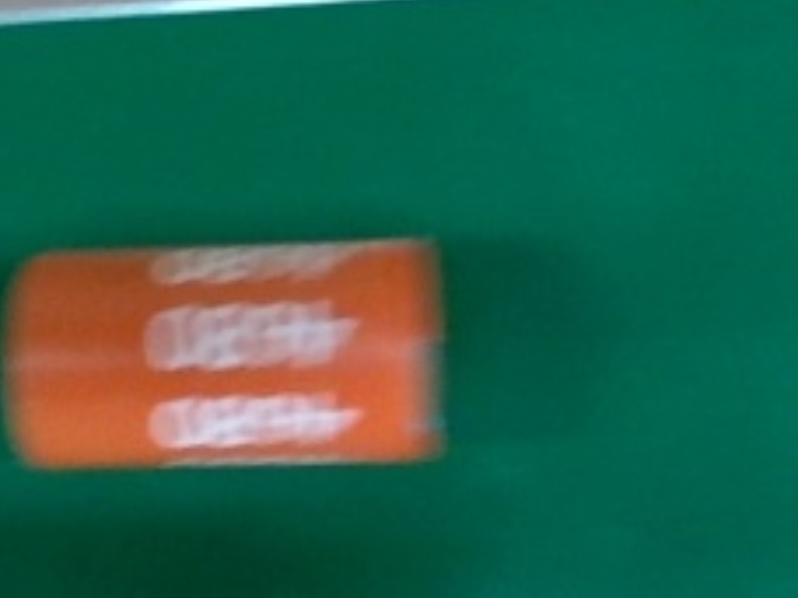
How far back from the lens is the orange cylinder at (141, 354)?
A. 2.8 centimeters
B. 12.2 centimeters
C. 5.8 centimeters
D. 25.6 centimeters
D.
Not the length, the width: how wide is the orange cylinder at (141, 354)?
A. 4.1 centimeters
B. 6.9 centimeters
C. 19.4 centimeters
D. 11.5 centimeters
A.
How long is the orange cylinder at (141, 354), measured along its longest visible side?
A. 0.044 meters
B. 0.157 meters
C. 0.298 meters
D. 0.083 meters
D.
